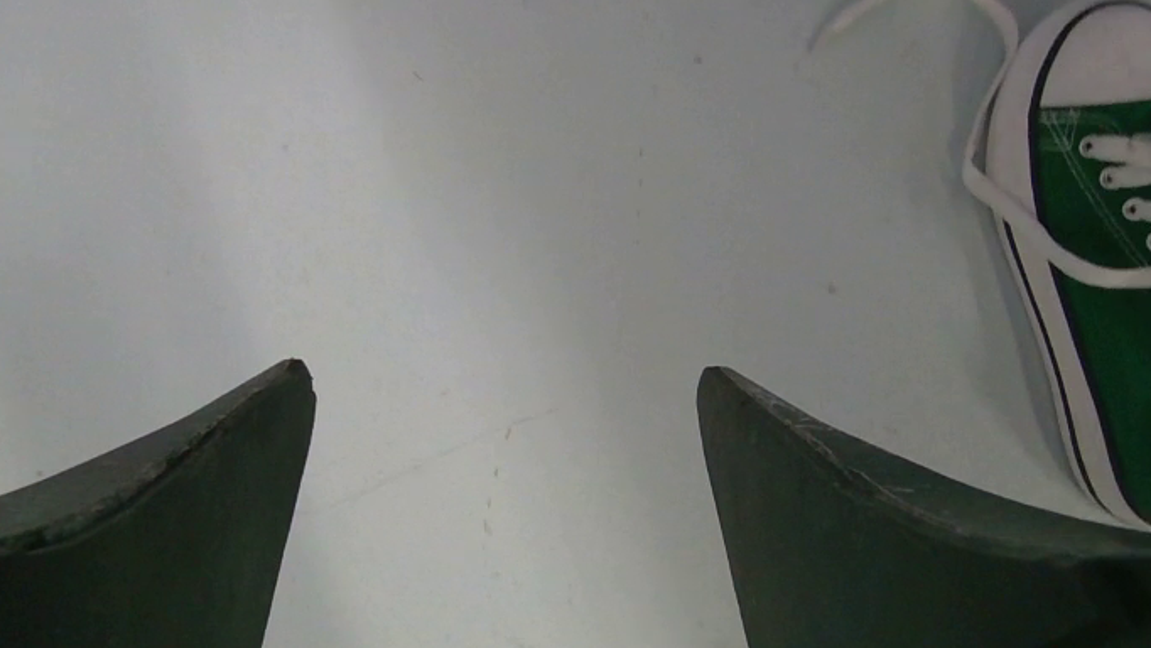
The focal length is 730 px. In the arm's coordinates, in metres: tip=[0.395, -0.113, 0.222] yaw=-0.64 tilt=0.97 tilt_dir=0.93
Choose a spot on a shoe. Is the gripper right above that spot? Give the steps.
Shoe: pixel (1097, 183)
Going straight down, the gripper lands at: (499, 369)
Error right in the image ≈ 0.279 m
Error up in the image ≈ 0.086 m
Image right, in the arm's axes = (cos(yaw), sin(yaw)) = (cos(-0.64), sin(-0.64)) = (0.802, -0.597)
Image up, in the arm's axes = (-sin(yaw), cos(yaw)) = (0.597, 0.802)
Move = error right × image right + error up × image up = 0.279 × (0.802, -0.597) + 0.086 × (0.597, 0.802) = (0.275, -0.098) m
New position = tip + move = (0.395, -0.113) + (0.275, -0.098) = (0.670, -0.211) m
Length of the move = √(0.275² + (-0.098)²) = 0.292 m
Lined up (within 0.02 m)? 0.292 ≥ 0.02, so no
